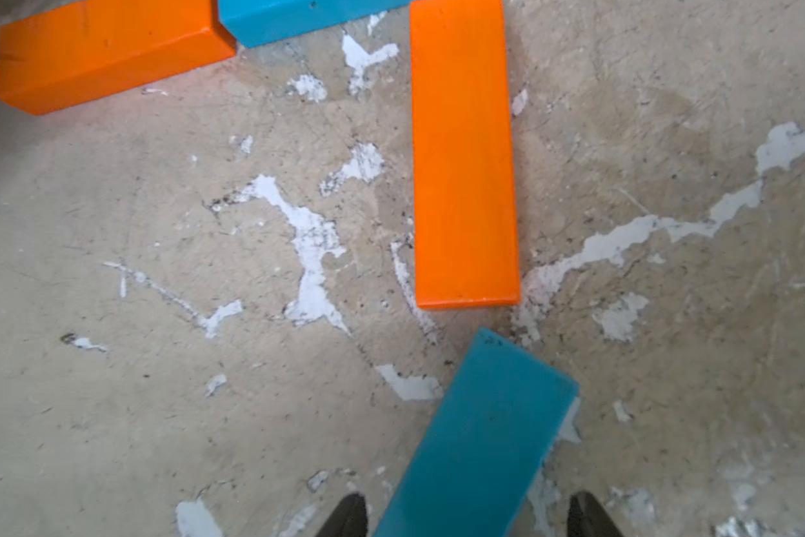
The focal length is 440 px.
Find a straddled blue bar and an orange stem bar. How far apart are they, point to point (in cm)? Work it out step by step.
Straddled blue bar: pixel (466, 489), depth: about 11.0 cm
Orange stem bar: pixel (462, 147), depth: about 12.5 cm
Difference in the image plane: about 8.4 cm
Depth difference = 12.5 - 11.0 = 1.5 cm
Total distance = sqrt(difference in the image plane^2 + depth difference^2) = sqrt(8.4^2 + 1.5^2) = 8.5 cm
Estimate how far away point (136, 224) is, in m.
0.157
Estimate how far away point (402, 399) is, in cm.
13.1
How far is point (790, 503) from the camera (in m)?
0.110
